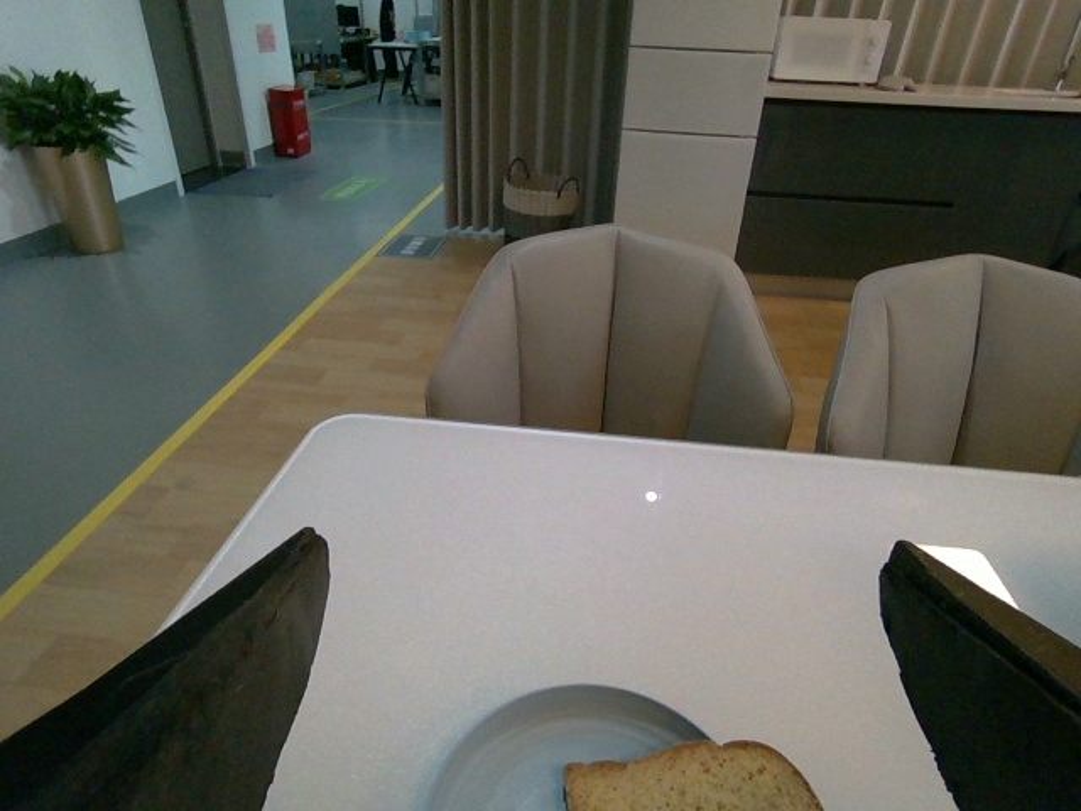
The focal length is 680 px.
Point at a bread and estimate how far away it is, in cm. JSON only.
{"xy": [693, 779], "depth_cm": 39.7}
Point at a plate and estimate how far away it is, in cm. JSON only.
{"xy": [505, 759], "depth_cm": 44.1}
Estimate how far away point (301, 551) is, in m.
0.090
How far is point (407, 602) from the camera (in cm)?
58.0
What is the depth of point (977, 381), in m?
0.889
